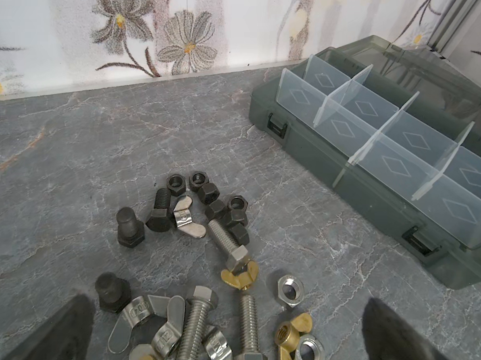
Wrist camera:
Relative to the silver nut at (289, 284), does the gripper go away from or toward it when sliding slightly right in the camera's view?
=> toward
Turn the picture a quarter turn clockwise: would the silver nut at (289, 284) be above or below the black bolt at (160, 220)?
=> below
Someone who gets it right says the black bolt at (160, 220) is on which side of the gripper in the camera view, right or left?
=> left
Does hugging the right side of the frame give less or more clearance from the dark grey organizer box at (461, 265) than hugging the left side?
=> less
